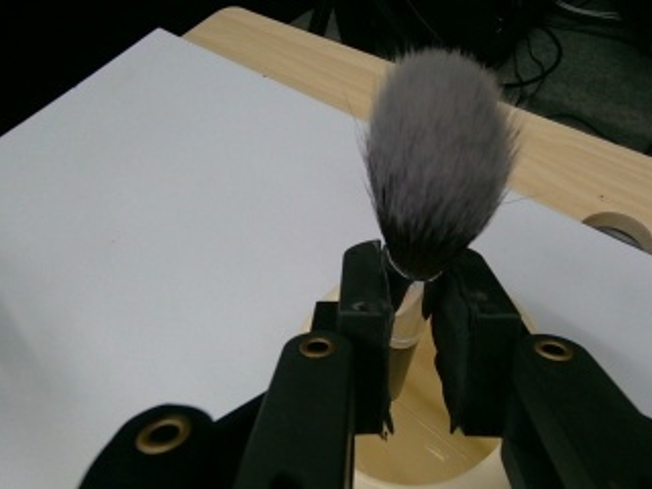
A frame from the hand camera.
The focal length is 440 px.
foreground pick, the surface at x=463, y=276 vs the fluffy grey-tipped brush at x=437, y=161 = the fluffy grey-tipped brush at x=437, y=161
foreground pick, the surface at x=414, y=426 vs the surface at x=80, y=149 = the surface at x=414, y=426
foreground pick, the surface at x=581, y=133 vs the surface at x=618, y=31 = the surface at x=581, y=133
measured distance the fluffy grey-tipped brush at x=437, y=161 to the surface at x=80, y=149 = 48.0 centimetres
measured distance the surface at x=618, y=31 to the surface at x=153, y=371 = 165.3 centimetres
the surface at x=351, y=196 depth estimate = 33.8 centimetres
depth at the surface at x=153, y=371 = 30.3 centimetres
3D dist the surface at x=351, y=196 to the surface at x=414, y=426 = 17.4 centimetres
